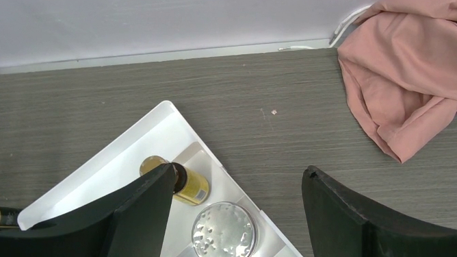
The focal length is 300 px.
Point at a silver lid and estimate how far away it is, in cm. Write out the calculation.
Location: (224, 227)
Endpoints: (192, 235), (256, 235)
Size in the image = 256 - 192 = 64 px
Actual size ≈ 5.6 cm
Depth = focal length × actual size / size in the image = 300 × 5.6 / 64 = 26.2 cm
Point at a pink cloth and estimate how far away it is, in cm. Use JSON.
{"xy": [437, 53], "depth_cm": 35.2}
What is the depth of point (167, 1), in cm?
41.8
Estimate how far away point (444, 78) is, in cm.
36.9
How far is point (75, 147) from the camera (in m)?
0.474
